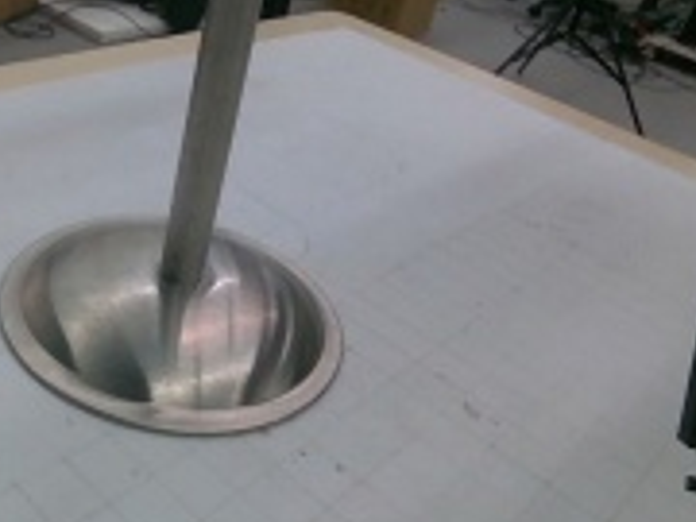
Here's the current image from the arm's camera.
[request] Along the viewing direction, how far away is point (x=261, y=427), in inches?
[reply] 12.5
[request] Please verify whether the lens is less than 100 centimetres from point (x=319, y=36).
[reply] yes
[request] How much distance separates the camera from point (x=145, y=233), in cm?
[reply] 39.5
